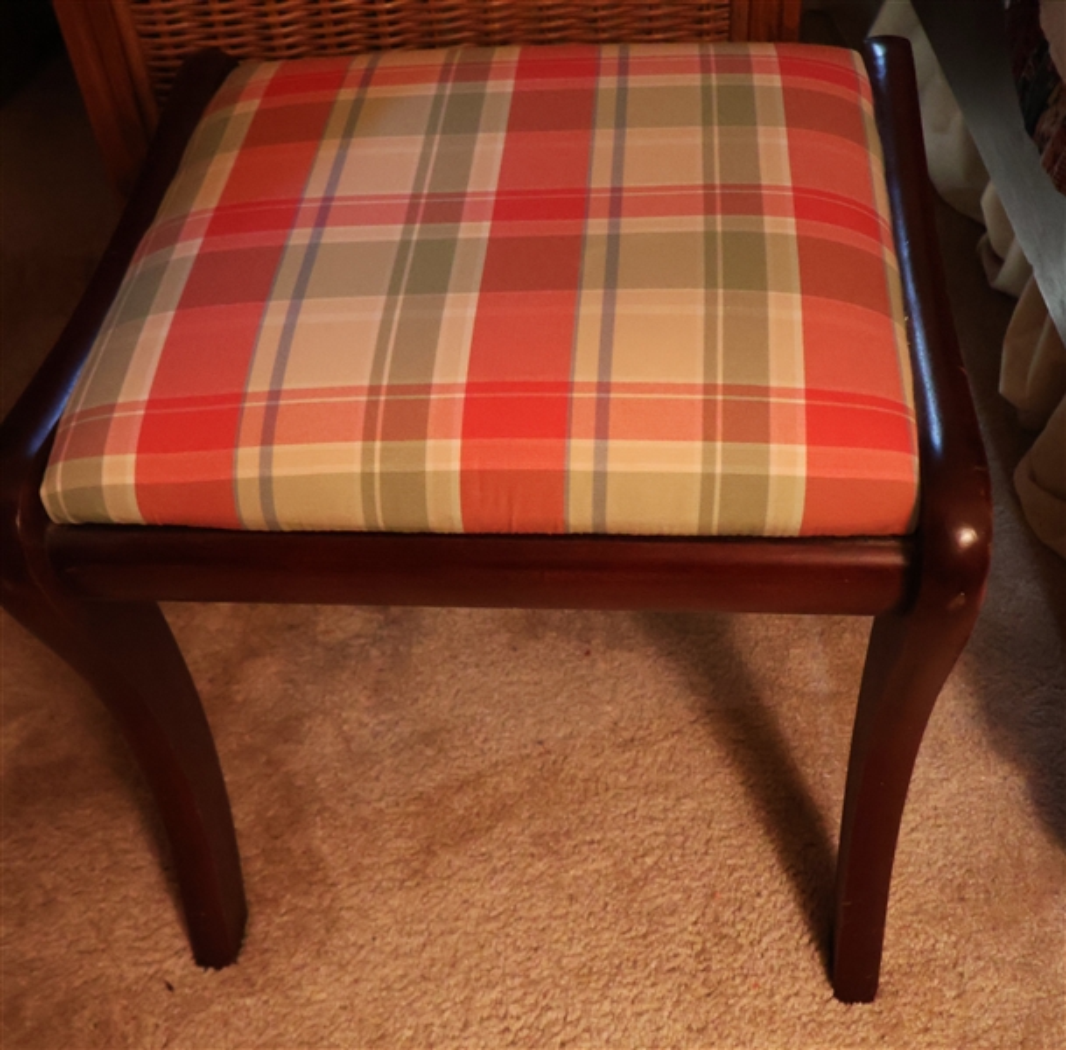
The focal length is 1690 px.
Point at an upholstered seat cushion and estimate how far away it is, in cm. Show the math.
Position in the image: (511, 305)
Edges: (98, 340), (890, 270)
Size in the image = √((890 - 98)² + (340 - 270)²) = 795 px
Real size ≈ 42.0 cm
Depth = focal length · real size / size in the image = 1690 · 42.0 / 795 = 89.3 cm
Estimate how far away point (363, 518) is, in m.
0.862
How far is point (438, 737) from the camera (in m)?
1.233
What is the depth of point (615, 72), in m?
1.028
